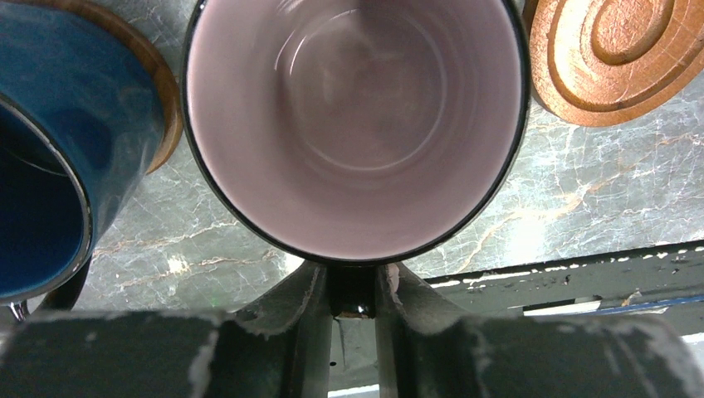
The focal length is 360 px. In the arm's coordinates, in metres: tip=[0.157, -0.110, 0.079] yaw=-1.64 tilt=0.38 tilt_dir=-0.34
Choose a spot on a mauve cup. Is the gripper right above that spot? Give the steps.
Mauve cup: pixel (357, 124)
Where the gripper would land: (352, 244)
Error right in the image ≈ 0.005 m
Error up in the image ≈ 0.045 m
Image right, in the arm's axes = (cos(yaw), sin(yaw)) = (cos(-1.64), sin(-1.64)) = (-0.069, -0.998)
Image up, in the arm's axes = (-sin(yaw), cos(yaw)) = (0.998, -0.069)
Move = error right × image right + error up × image up = 0.005 × (-0.069, -0.998) + 0.045 × (0.998, -0.069) = (0.045, -0.008) m
Target = tip + move = (0.157, -0.110) + (0.045, -0.008) = (0.202, -0.118) m
Length of the move = √(0.045² + (-0.008)²) = 0.046 m
Lined up (within 0.02 m)? 0.046 ≥ 0.02, so no
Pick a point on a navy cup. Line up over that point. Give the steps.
Navy cup: pixel (50, 174)
Where the gripper would land: (352, 244)
Error right in the image ≈ -0.143 m
Error up in the image ≈ 0.016 m
Image right, in the arm's axes = (cos(yaw), sin(yaw)) = (cos(-1.64), sin(-1.64)) = (-0.069, -0.998)
Image up, in the arm's axes = (-sin(yaw), cos(yaw)) = (0.998, -0.069)
Move = error right × image right + error up × image up = -0.143 × (-0.069, -0.998) + 0.016 × (0.998, -0.069) = (0.026, 0.142) m
Target = tip + move = (0.157, -0.110) + (0.026, 0.142) = (0.183, 0.032) m
Length of the move = √(0.026² + 0.142²) = 0.144 m
Already lined up (within 0.02 m)? 0.144 ≥ 0.02, so no
